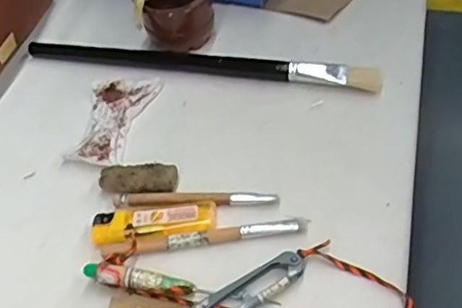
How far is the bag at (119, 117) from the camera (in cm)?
42.3
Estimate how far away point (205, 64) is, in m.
0.45
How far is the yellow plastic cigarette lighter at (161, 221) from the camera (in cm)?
35.4
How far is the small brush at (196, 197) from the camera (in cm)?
37.0
